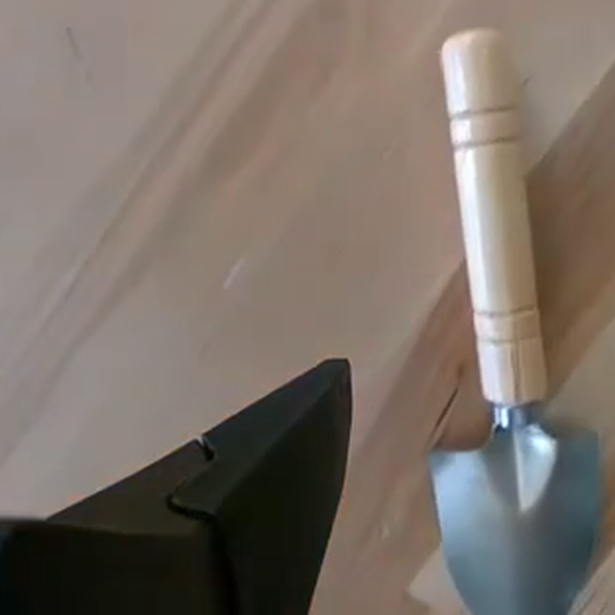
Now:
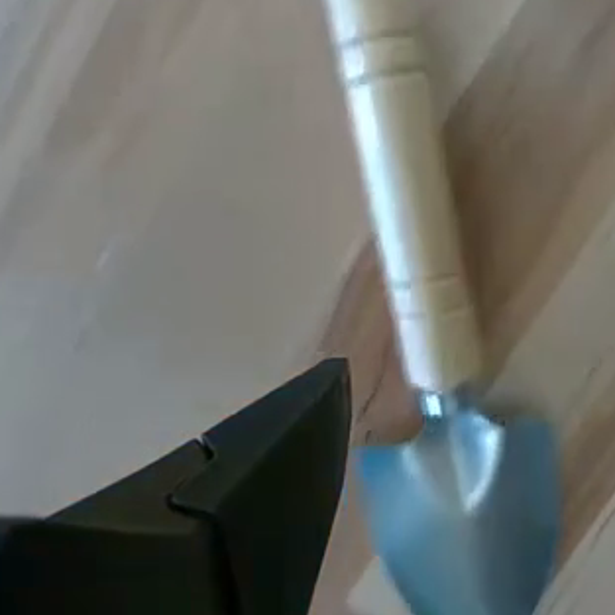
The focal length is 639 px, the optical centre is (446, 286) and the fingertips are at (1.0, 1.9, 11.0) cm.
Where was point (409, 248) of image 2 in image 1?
[493, 285]
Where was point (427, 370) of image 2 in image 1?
[499, 388]
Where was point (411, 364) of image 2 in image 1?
[486, 382]
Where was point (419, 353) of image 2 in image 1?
[495, 373]
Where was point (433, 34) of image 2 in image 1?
[524, 108]
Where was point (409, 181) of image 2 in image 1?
[498, 231]
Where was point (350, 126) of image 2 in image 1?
[454, 181]
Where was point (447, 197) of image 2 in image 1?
[528, 245]
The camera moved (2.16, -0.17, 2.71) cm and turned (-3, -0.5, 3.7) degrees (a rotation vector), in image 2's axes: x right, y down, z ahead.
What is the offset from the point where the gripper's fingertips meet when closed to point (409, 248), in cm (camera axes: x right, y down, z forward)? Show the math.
Same point in image 1: (493, 285)
Lens distortion: small
Corrected for the turn = (493, 285) rotated by (3, 0.5, -3.7) degrees = (497, 248)
Parallax in x = 497 - 409 = 88 px
Pixels from centre = 497 - 446 = 51 px
Depth = (focal length × move right - pixels from centre × move ahead) / parallax = (639 × 2.16 - 51 × 2.71) / 88 = (1380.24 - 138.21) / 88 = 1242.03 / 88 = 14.1 cm
Right of the camera = (x - centre x) × depth / focal length = (409 - 446) × 14.1 / 639 = -0.8 cm
Down from the camera = (y - centre y) × depth / focal length = (248 - 286) × 14.1 / 639 = -0.8 cm
Offset = (right, down, depth) - fingertips = (-0.8, -0.8, 14.1) - (1.0, 1.9, 11.0) = (-1.8, -2.7, 3.1) cm
Would closing now pinch that exact spot? no
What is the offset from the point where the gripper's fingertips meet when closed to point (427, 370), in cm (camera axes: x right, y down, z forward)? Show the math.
Same point in image 1: (499, 388)
Lens distortion: small
Corrected for the turn = (499, 388) rotated by (3, 0.5, -3.7) degrees = (510, 350)
Parallax in x = 510 - 427 = 83 px
Pixels from centre = 510 - 446 = 64 px
Depth = (focal length × move right - pixels from centre × move ahead) / parallax = (639 × 2.16 - 64 × 2.71) / 83 = (1380.24 - 173.44) / 83 = 1206.8 / 83 = 14.5 cm
Right of the camera = (x - centre x) × depth / focal length = (427 - 446) × 14.5 / 639 = -0.4 cm
Down from the camera = (y - centre y) × depth / focal length = (370 - 286) × 14.5 / 639 = 1.9 cm
Offset = (right, down, depth) - fingertips = (-0.4, 1.9, 14.5) - (1.0, 1.9, 11.0) = (-1.4, 0.0, 3.5) cm
Would closing now pinch that exact spot? no
